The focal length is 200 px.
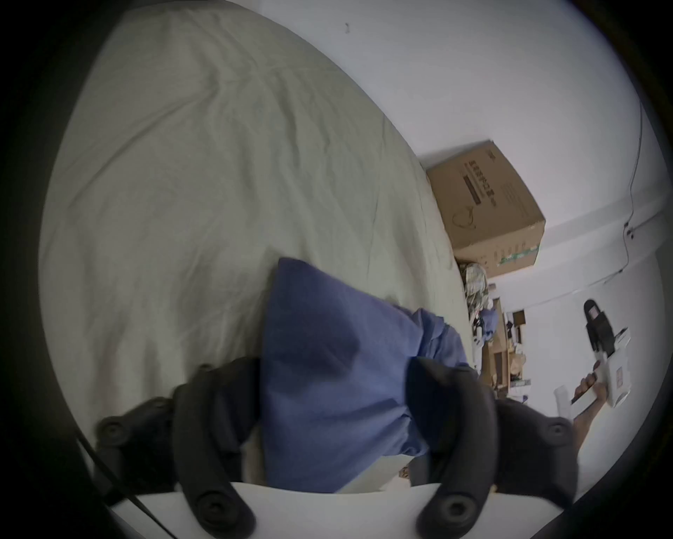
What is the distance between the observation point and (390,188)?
14.13 inches

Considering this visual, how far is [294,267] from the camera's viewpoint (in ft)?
0.43

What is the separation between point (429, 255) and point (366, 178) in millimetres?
252

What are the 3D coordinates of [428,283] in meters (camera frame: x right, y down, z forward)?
(0.183, 0.025, 0.370)

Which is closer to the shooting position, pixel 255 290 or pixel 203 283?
pixel 203 283

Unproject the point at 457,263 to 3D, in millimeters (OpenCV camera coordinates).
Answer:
(614, -35, 896)

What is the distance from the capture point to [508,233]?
644 millimetres

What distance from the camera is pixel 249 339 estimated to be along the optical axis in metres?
0.10

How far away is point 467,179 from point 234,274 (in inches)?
46.38

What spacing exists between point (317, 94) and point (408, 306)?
39.1 cm

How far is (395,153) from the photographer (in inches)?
20.95

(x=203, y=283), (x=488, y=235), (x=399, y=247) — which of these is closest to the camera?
(x=203, y=283)

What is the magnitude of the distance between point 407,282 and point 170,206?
290mm

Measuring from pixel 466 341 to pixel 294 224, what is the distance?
2.567 feet

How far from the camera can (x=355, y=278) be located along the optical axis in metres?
0.19

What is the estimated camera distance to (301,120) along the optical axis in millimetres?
201

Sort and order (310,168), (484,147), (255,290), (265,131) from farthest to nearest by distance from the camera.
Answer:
(484,147) > (310,168) > (265,131) > (255,290)

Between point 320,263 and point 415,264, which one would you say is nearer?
point 320,263

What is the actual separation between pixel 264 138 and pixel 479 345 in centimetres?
103.5

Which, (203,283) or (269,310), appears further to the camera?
(269,310)

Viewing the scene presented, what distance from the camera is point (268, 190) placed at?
0.14 metres

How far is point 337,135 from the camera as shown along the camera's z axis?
0.26m

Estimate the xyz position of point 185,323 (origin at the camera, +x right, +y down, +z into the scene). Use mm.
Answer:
(-75, 26, 78)
